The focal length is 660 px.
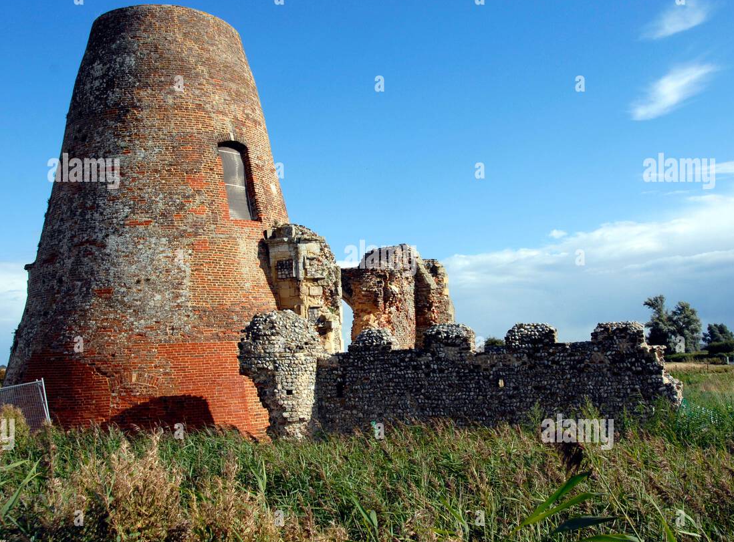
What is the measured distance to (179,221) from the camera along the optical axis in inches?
526

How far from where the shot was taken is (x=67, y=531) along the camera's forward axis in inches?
198

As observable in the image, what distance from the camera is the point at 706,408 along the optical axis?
970 centimetres

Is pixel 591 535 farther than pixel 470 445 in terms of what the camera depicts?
No

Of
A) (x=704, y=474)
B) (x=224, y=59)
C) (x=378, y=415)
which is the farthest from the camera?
(x=224, y=59)

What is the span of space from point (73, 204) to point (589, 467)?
11.5 meters

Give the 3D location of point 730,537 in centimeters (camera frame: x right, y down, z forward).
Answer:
(298, 219, 528)

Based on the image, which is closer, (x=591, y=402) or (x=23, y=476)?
(x=23, y=476)

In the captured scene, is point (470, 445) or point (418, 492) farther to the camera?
point (470, 445)

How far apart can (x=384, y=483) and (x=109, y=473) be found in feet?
9.13

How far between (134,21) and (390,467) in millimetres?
11723

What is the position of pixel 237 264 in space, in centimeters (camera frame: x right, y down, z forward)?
(-268, -13, 1374)

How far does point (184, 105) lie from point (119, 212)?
8.88 ft

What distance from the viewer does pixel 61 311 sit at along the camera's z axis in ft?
43.4

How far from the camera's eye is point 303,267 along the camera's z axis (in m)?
14.3

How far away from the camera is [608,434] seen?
9437 millimetres

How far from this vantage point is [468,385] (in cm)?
1153

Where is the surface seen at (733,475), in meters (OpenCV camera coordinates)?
(3.78, 2.11, 6.67)

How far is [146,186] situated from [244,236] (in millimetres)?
2192

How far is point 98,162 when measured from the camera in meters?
13.8

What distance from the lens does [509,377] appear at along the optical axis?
1114 centimetres

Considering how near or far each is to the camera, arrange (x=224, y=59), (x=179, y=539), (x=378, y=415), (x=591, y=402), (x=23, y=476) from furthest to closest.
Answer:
1. (x=224, y=59)
2. (x=378, y=415)
3. (x=591, y=402)
4. (x=23, y=476)
5. (x=179, y=539)

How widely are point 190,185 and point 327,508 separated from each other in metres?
9.09
